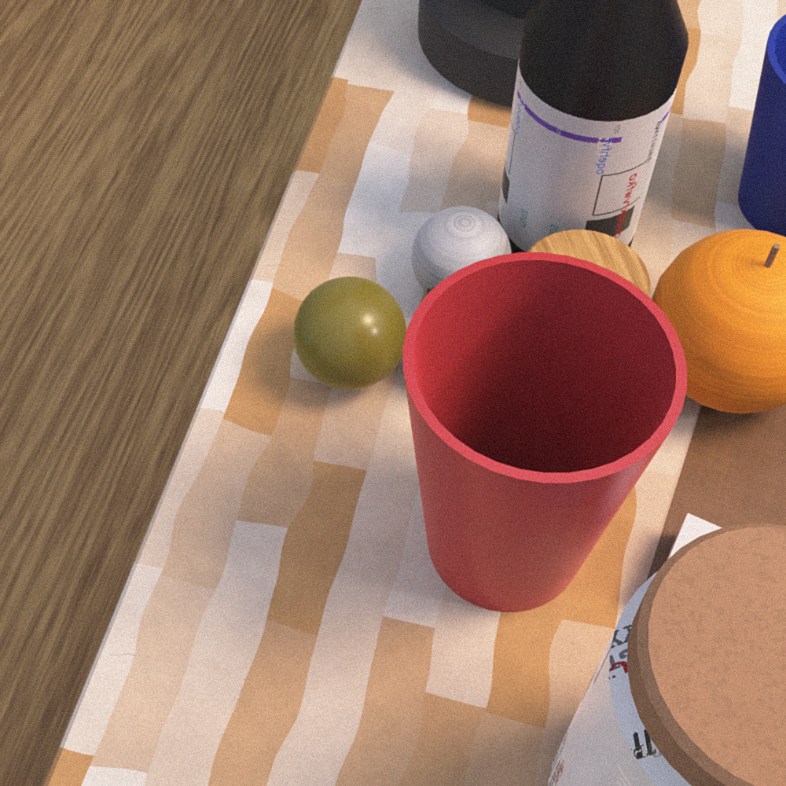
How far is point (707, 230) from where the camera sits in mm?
485

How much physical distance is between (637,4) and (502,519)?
17.6 cm

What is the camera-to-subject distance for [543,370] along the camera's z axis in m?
0.36

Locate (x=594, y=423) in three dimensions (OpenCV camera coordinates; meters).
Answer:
(0.066, 0.010, 0.366)

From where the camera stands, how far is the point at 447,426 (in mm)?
371

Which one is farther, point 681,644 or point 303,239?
point 303,239

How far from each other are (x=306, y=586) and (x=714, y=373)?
16.0 centimetres

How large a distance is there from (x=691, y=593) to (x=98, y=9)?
64.58 inches

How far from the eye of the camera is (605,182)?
0.41 metres

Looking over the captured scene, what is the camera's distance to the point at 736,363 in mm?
389

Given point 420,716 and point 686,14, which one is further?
point 686,14

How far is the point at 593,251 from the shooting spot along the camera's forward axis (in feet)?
1.38

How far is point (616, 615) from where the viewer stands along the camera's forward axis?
38.4cm

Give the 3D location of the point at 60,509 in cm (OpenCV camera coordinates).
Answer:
(-35.6, 12.5, 120.7)

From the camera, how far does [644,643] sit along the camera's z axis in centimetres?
24.0

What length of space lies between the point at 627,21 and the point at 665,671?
0.22 m

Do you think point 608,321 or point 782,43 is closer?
point 608,321
